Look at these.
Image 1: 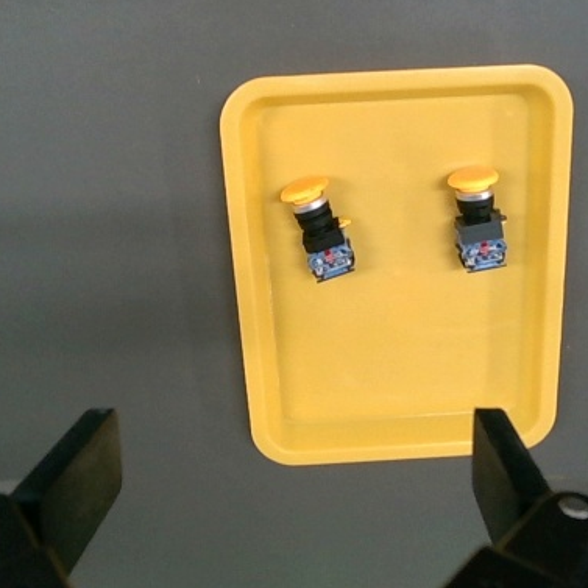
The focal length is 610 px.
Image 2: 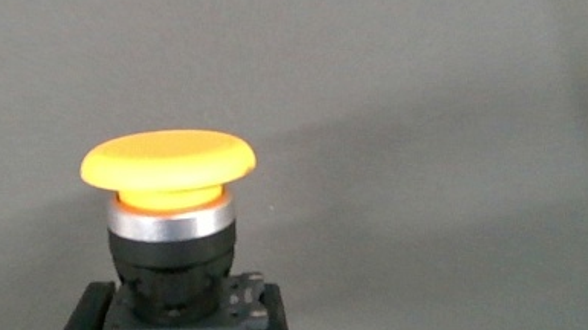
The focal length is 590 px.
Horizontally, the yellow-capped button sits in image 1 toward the right.
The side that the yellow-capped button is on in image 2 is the left.
